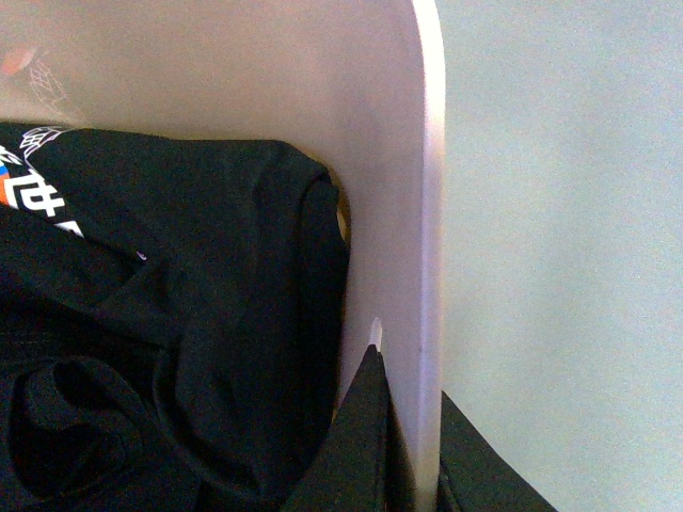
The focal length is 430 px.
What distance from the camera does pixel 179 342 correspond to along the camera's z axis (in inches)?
8.68

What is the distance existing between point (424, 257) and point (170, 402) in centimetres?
18.5

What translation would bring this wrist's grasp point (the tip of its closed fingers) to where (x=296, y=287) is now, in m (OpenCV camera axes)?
(-0.030, -0.010, 0.104)

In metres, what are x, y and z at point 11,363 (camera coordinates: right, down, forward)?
(-0.169, 0.052, 0.215)

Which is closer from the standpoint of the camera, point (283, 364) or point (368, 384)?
point (368, 384)

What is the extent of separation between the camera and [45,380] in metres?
0.21

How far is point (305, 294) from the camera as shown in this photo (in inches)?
8.14

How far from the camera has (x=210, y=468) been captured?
0.640 ft

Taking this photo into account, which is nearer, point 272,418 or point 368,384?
point 368,384

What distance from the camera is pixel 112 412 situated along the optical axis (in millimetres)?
218

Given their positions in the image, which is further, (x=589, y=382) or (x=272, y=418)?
(x=589, y=382)

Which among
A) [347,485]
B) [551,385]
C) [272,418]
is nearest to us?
[347,485]

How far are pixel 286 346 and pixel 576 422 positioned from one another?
270 millimetres

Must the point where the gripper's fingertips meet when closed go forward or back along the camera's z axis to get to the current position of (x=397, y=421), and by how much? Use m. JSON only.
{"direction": "back", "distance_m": 0.023}

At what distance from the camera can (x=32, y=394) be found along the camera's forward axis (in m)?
0.21

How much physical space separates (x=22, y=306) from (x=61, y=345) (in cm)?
3.0

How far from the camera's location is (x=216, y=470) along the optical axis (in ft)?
0.64

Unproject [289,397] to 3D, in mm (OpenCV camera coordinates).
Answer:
(-24, 64, 199)

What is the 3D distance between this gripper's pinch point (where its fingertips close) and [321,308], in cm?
10.8

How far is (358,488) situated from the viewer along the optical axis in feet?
0.20

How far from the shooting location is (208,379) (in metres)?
0.20

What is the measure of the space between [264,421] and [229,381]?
25 mm

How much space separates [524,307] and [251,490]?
0.859 feet

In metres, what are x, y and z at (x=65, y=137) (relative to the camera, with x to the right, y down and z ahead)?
(-0.142, -0.064, 0.216)

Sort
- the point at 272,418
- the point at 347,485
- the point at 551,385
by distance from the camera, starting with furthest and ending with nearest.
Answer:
the point at 551,385 > the point at 272,418 > the point at 347,485

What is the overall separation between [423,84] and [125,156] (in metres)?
0.19

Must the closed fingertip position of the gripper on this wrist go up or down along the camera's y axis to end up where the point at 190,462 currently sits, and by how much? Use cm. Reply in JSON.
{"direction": "down", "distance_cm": 7.1}
